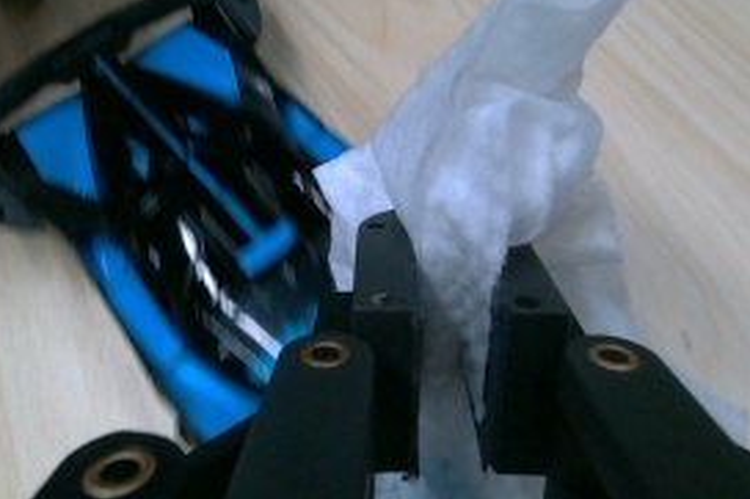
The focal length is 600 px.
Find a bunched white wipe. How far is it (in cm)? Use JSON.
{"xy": [500, 161], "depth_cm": 8.3}
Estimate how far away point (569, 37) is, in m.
0.082
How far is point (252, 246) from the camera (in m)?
0.130
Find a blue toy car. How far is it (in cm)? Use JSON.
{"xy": [183, 227], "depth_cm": 13.2}
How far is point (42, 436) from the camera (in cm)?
13.3
